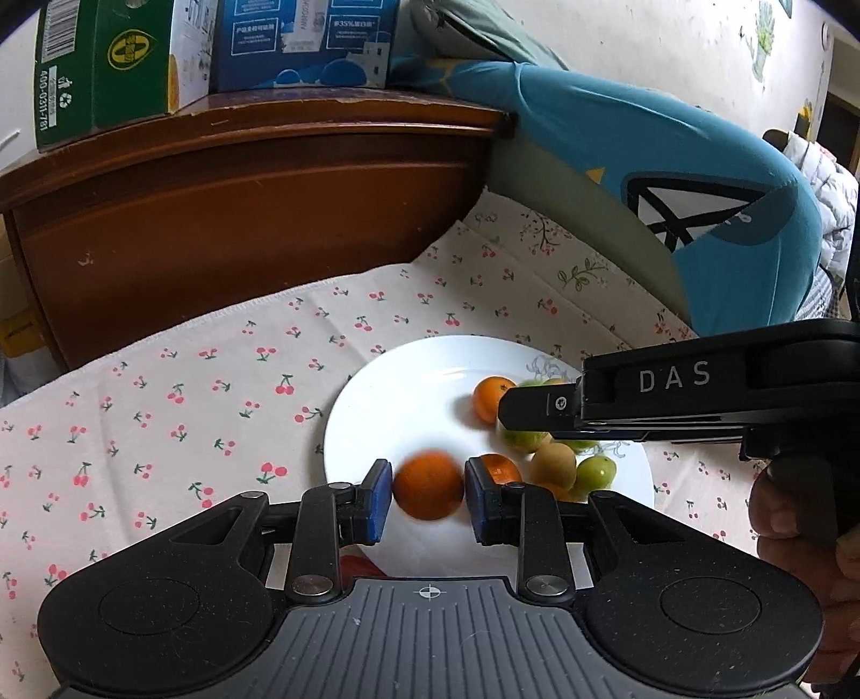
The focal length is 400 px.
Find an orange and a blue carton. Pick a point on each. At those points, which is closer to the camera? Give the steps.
Orange: pixel (482, 406), depth ~ 24.7 cm
Blue carton: pixel (338, 52), depth ~ 37.7 cm
Compare the depths: 24.7 < 37.7
Answer: orange
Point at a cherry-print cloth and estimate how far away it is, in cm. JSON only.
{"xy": [216, 406], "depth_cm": 23.1}
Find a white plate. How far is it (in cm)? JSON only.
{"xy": [407, 404], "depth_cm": 25.4}
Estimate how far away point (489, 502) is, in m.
0.109
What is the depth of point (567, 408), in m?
0.137
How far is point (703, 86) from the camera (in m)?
0.881
